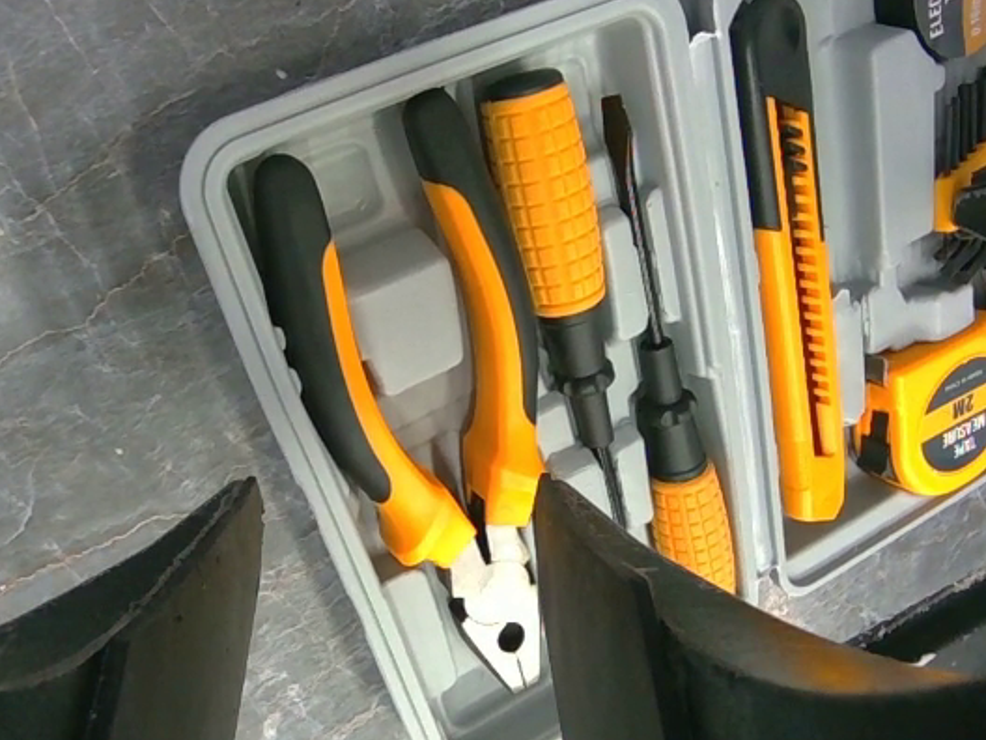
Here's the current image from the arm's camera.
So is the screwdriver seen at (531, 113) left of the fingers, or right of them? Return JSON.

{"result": "right"}

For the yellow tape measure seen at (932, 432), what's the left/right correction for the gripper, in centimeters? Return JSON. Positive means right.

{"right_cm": 17.4}

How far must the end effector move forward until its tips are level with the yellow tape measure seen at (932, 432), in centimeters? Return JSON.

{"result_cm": 7.7}

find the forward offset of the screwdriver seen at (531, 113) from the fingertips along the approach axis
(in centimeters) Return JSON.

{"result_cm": 7.9}

